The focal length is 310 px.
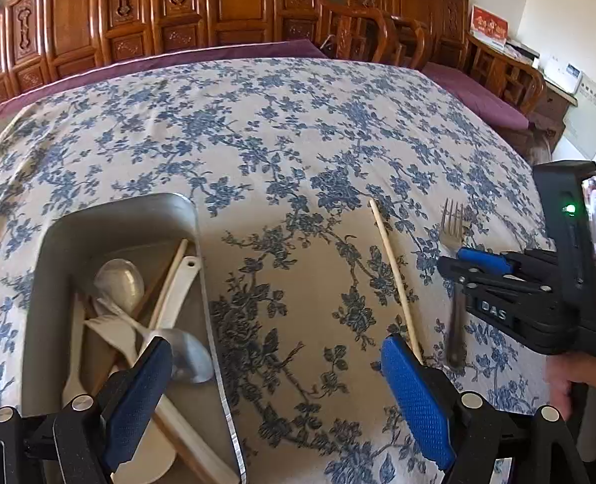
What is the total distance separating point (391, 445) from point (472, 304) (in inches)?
4.43

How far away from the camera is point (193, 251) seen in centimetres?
23.4

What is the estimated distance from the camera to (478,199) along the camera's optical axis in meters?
0.336

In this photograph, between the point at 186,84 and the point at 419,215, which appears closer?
the point at 419,215

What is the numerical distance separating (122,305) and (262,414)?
11.7 centimetres

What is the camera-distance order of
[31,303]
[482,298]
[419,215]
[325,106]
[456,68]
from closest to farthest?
[31,303] < [482,298] < [419,215] < [325,106] < [456,68]

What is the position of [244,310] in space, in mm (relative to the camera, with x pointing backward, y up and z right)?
(-213, -49, -38)

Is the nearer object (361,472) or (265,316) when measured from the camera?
(361,472)

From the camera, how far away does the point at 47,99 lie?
445 millimetres

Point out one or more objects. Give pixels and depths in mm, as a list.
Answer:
- blue-flowered tablecloth (279, 128): 379 mm
- metal tray (44, 267): 160 mm
- white plastic fork (114, 327): 162 mm
- metal spoon (121, 280): 188 mm

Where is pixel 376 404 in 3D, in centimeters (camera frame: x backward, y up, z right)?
(-17.8, -10.6, 5.3)

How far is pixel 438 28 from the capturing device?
1.133m

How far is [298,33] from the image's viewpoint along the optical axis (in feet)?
3.503

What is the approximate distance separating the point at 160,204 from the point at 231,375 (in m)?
0.131

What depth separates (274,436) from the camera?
15.9cm

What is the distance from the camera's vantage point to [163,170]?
12.02 inches

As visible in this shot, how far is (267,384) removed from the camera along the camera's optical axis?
0.592 ft

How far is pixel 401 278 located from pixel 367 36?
866mm
